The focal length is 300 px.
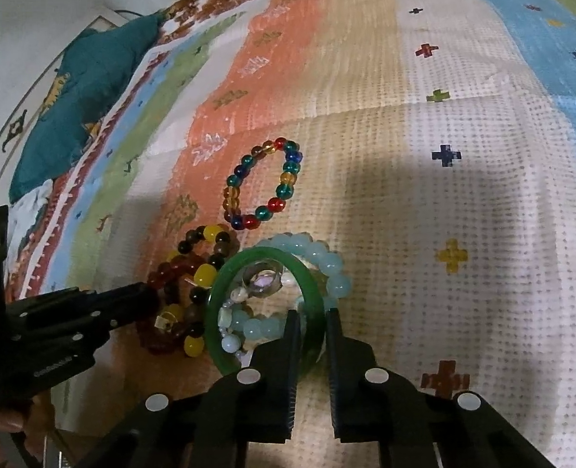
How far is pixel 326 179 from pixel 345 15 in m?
0.256

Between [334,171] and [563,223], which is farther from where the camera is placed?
[334,171]

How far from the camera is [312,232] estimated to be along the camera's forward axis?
0.162m

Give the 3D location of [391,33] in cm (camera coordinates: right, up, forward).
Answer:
(9.2, 19.3, 22.2)

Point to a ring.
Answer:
[265, 279]

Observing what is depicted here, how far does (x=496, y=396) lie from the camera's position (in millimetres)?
82

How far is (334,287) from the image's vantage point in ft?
0.461

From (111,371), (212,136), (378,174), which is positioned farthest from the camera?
(212,136)

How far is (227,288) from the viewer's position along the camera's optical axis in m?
0.156

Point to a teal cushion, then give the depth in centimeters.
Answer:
(92,74), 57.5 centimeters

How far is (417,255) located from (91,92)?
0.769m

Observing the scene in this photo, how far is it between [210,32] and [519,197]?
1.938 ft

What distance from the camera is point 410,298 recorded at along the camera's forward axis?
0.399 feet

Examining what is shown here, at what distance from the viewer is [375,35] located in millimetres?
230

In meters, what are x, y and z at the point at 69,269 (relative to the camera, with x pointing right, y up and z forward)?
(-0.290, -0.041, 0.309)

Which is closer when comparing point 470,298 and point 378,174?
point 470,298

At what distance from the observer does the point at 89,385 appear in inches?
7.66

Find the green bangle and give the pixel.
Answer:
(221, 300)

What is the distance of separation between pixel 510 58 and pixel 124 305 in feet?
1.083

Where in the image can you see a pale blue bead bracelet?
[332, 266]

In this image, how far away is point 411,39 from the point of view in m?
0.206
